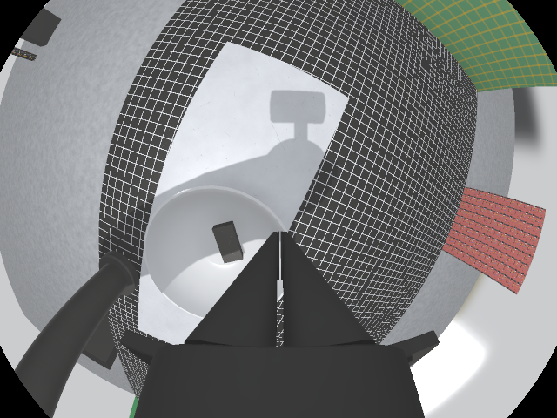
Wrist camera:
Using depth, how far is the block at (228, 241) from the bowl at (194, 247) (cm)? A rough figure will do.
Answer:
6
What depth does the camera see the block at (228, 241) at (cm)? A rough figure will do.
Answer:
26
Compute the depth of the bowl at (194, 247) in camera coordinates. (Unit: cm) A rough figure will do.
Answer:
27
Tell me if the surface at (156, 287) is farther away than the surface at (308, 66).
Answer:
yes
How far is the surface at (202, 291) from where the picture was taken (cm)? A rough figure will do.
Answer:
26
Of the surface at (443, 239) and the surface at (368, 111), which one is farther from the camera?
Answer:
surface at (443, 239)
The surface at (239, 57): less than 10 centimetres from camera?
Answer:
no
